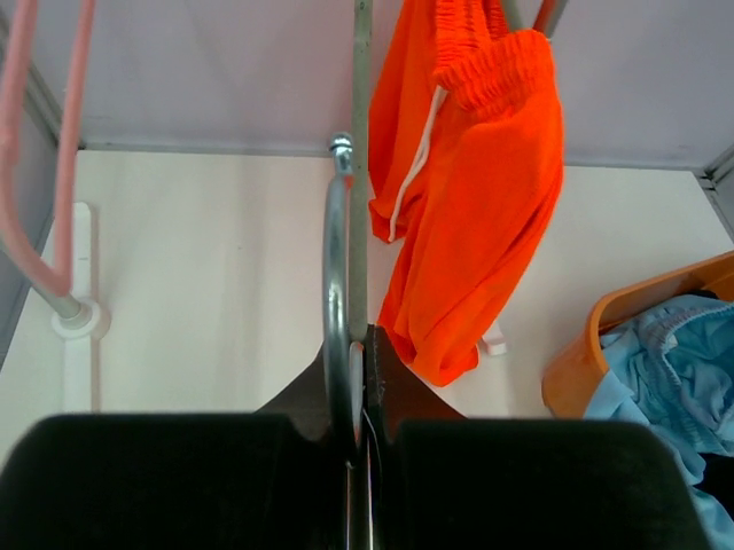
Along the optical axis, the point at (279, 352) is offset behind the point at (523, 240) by 250 millimetres.
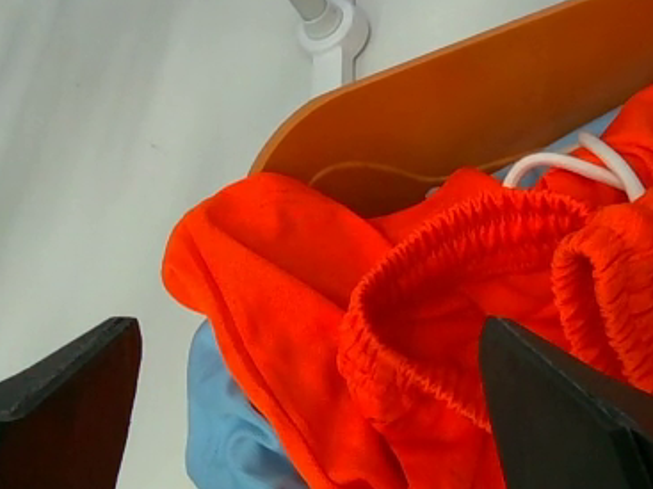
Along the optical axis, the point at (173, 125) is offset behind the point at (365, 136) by 266 millimetres.
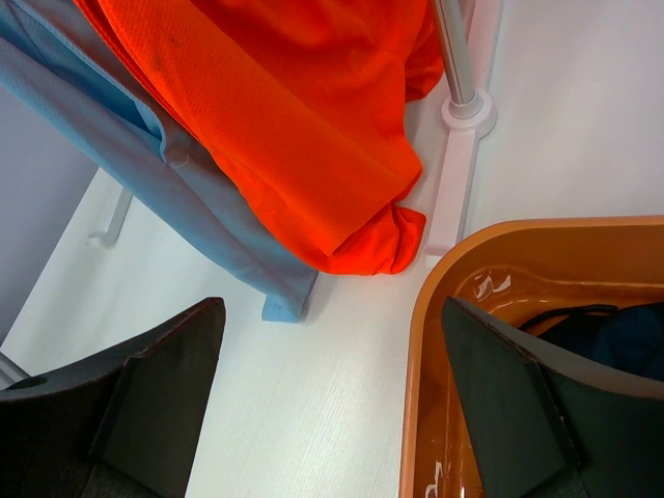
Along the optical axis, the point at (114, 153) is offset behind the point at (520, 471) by 162 millimetres.
